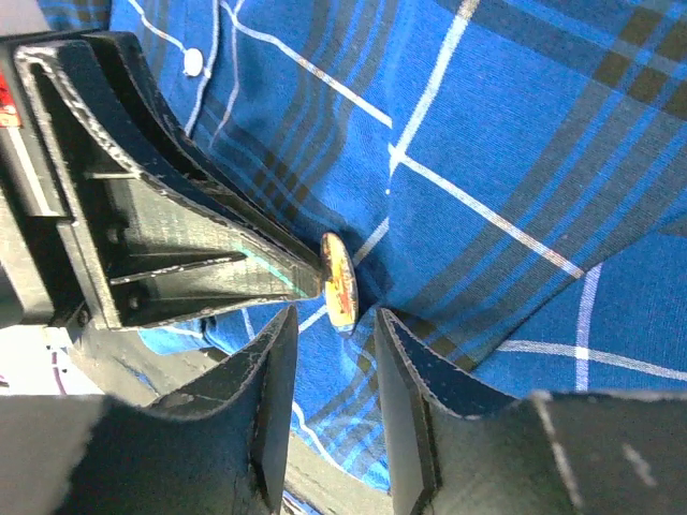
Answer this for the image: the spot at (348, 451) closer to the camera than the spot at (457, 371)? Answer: No
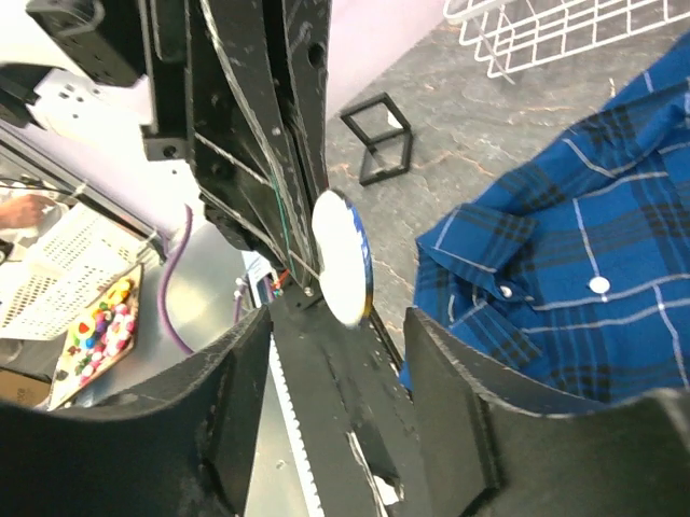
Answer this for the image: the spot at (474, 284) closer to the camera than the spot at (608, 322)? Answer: No
